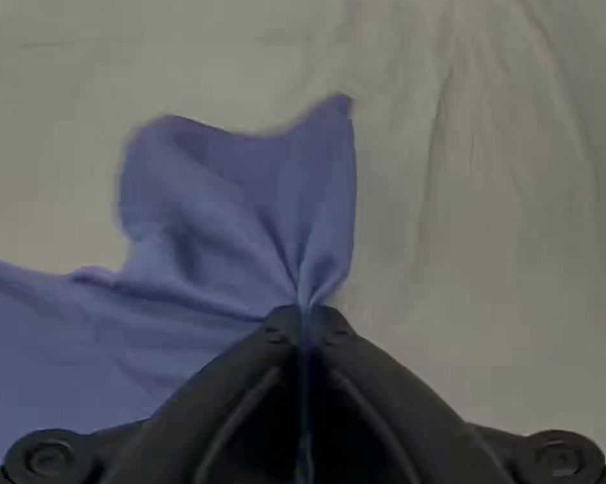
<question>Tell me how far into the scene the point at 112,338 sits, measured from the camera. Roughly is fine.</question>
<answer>It's about 20 cm away.</answer>
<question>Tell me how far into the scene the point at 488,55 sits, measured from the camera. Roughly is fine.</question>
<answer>It's about 23 cm away.</answer>
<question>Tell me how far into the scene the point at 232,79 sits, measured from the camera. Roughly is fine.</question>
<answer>It's about 22 cm away.</answer>
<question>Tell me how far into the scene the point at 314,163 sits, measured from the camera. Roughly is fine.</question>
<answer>It's about 21 cm away.</answer>
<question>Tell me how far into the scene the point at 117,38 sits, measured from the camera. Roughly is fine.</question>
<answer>It's about 23 cm away.</answer>
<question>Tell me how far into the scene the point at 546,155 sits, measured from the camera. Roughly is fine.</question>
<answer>It's about 21 cm away.</answer>
